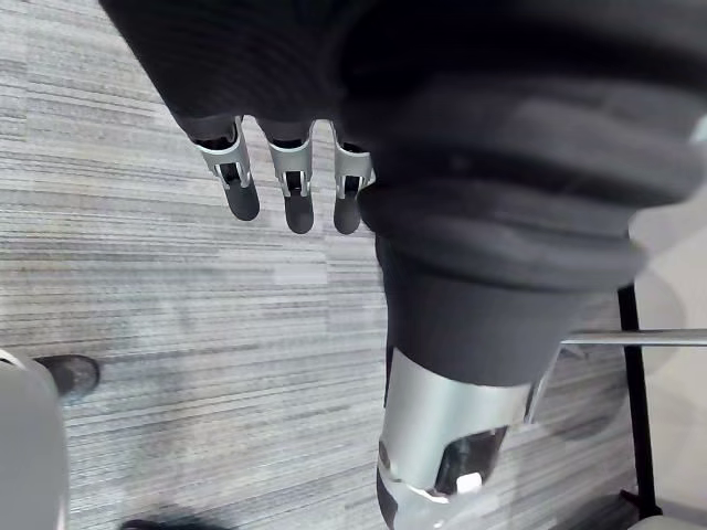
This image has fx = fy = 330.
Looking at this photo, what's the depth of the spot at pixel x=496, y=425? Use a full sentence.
The spot at pixel x=496, y=425 sits 8.2 cm from the camera.
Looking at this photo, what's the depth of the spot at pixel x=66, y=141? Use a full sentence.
The spot at pixel x=66, y=141 sits 48.0 cm from the camera.
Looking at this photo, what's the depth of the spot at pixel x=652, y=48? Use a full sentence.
The spot at pixel x=652, y=48 sits 4.0 cm from the camera.
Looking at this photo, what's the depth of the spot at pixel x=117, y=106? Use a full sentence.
The spot at pixel x=117, y=106 sits 51.4 cm from the camera.
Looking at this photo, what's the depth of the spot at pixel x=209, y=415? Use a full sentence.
The spot at pixel x=209, y=415 sits 53.4 cm from the camera.
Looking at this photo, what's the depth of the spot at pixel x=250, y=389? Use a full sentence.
The spot at pixel x=250, y=389 sits 56.6 cm from the camera.
